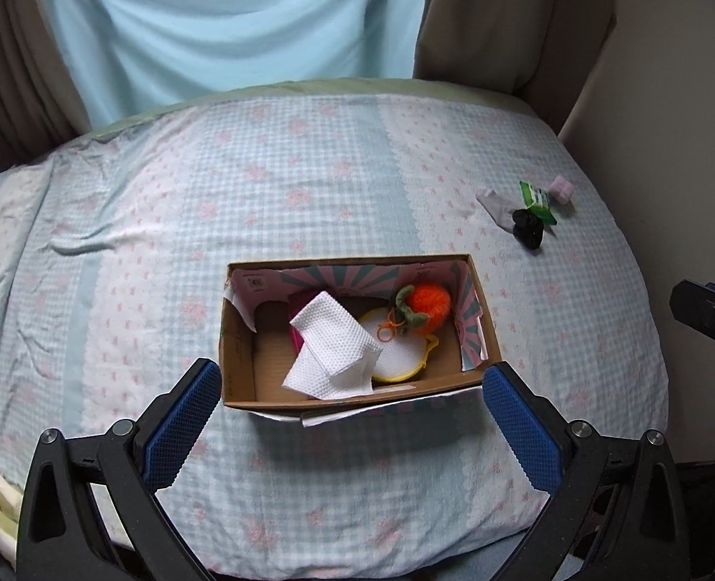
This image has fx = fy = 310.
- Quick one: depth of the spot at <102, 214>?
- The depth is 49.3 cm.
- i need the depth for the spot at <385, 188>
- About 55.2 cm.
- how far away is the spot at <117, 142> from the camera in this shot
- 58.2 cm from the camera.
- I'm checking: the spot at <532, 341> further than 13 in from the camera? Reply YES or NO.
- YES
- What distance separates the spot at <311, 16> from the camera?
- I'd say 67.4 cm.
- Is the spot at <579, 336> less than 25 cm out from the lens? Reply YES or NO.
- NO
